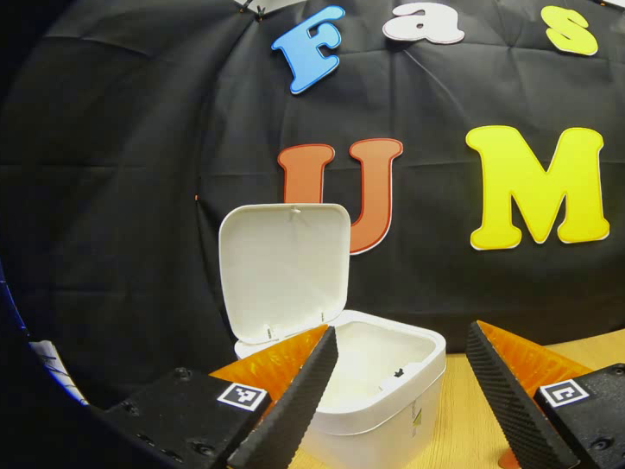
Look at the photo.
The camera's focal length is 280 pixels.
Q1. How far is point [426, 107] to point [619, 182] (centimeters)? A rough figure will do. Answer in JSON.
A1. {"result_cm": 54}

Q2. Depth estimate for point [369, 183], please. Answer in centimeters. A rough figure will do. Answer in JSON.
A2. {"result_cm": 58}

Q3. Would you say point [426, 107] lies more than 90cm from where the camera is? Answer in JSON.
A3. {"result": false}

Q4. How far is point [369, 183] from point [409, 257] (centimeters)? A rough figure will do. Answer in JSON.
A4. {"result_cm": 21}

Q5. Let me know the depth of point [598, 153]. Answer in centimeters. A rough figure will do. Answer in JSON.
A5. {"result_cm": 35}

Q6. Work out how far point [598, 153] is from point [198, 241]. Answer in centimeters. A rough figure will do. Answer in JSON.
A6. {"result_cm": 105}

